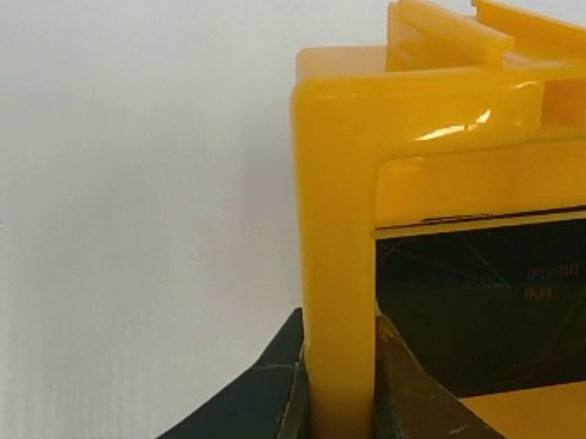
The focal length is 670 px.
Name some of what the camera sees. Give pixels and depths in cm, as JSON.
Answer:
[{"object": "yellow-orange plastic bin", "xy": [465, 93], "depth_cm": 9.0}]

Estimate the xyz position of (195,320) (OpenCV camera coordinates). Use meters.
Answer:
(-0.033, 0.034, 0.226)

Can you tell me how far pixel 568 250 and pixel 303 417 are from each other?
0.12 m

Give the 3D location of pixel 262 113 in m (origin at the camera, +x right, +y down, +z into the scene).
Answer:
(-0.011, -0.039, 0.249)

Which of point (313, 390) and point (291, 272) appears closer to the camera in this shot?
point (313, 390)

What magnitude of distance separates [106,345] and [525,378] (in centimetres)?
13.1

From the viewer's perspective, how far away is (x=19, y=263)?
22.0cm

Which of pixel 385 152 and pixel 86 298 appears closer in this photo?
pixel 385 152

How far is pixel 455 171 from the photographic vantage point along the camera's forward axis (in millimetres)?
175

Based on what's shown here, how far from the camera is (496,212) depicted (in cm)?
17.8

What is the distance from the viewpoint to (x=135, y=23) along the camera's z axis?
248 millimetres

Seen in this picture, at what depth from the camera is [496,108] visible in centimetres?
9.1

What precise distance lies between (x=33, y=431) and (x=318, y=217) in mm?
158

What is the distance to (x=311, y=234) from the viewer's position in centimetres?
9.3

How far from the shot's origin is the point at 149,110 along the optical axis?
0.24m

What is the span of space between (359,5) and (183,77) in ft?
0.25

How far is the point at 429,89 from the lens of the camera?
0.09 metres

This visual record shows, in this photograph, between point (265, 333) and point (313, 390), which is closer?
point (313, 390)
